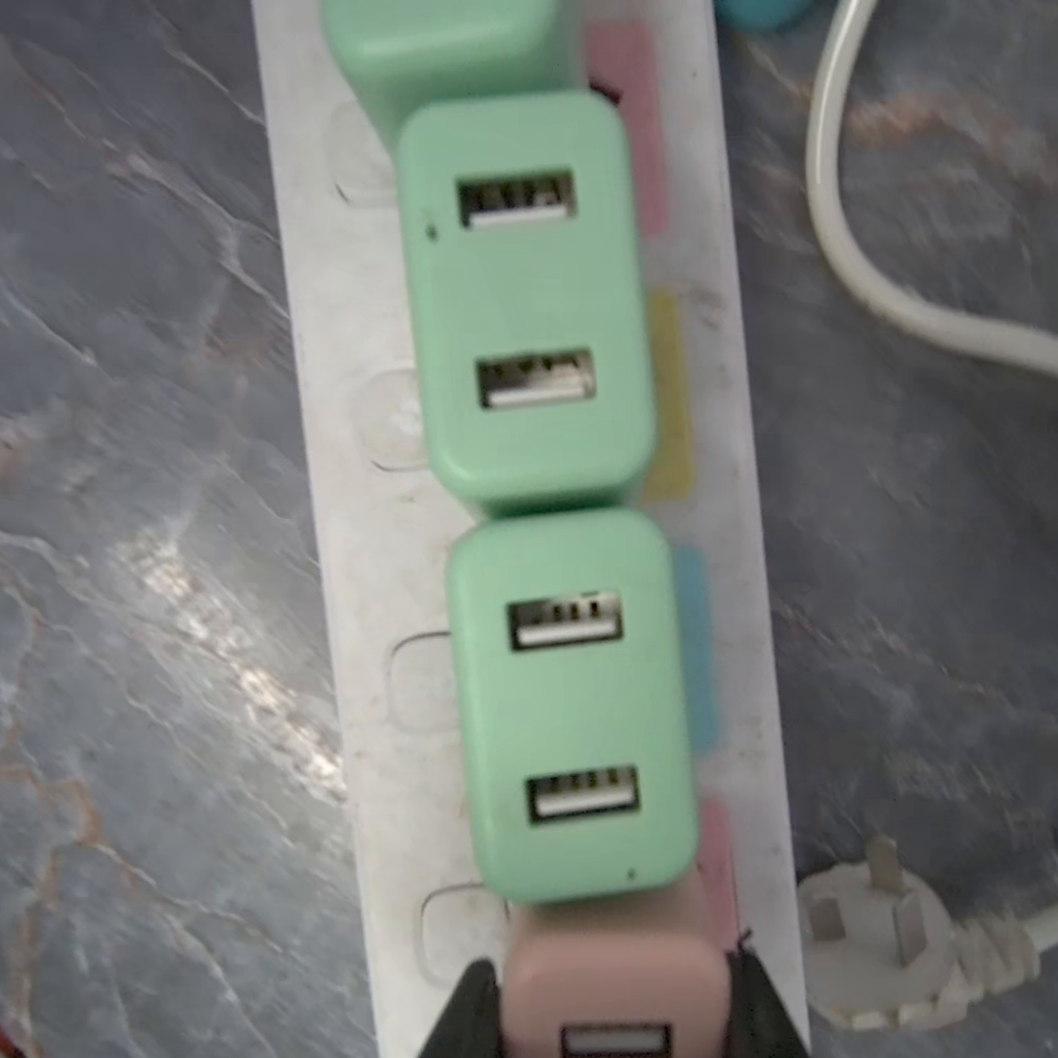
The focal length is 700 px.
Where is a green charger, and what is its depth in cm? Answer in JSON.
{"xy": [566, 617], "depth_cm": 8.2}
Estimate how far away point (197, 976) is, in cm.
15.3
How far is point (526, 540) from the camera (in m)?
0.080
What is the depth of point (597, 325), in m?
0.079
